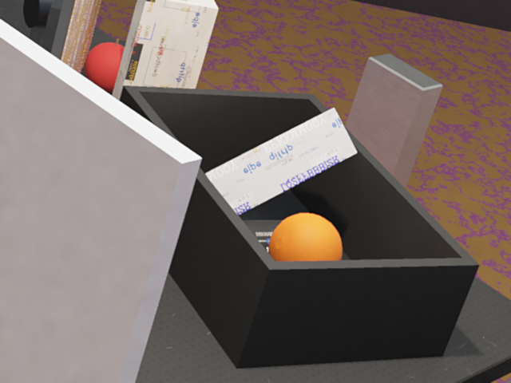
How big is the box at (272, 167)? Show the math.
Real span ≈ 16.2 cm
Endpoints: (221, 194), (345, 130)
Span in the image = √((345 - 221)² + (194 - 130)²) = 140 px
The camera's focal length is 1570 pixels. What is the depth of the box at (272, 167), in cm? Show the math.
Distance from the camera = focal length × real span / span in the image = 1570 × 16.2 / 140 = 181.7 cm
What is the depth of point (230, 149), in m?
1.905
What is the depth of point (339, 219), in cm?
185.9
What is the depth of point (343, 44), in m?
5.004
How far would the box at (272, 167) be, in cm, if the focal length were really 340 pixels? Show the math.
Distance from the camera = focal length × real span / span in the image = 340 × 16.2 / 140 = 39.3 cm
